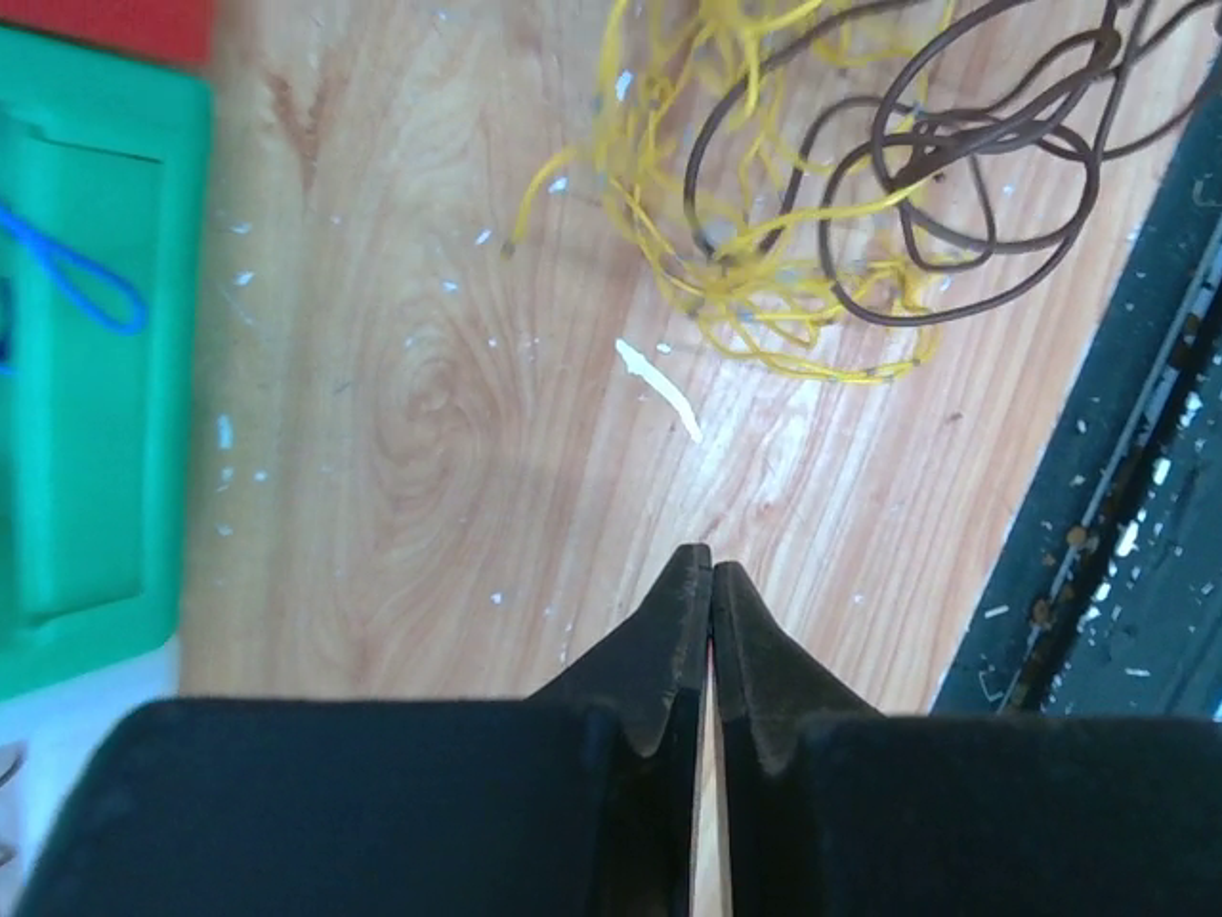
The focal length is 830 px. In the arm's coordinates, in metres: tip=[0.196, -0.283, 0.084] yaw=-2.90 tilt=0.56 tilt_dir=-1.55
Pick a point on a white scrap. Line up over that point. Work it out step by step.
White scrap: at (640, 367)
Going straight down, the gripper lands at: (676, 448)
Error right in the image ≈ -0.009 m
Error up in the image ≈ 0.022 m
Image right, in the arm's axes = (cos(yaw), sin(yaw)) = (cos(-2.90), sin(-2.90)) = (-0.971, -0.239)
Image up, in the arm's axes = (-sin(yaw), cos(yaw)) = (0.239, -0.971)
Move = error right × image right + error up × image up = -0.009 × (-0.971, -0.239) + 0.022 × (0.239, -0.971) = (0.014, -0.019) m
Goal = tip + move = (0.196, -0.283) + (0.014, -0.019) = (0.210, -0.302) m
Distance to move = √(0.014² + (-0.019)²) = 0.024 m
Lined up before moving (within 0.02 m)? 0.024 ≥ 0.02, so no
